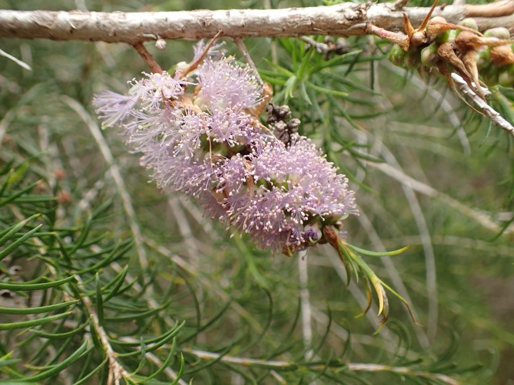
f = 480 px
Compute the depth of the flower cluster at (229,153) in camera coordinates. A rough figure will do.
About 3 in from the camera.
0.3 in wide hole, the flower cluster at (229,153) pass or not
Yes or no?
no
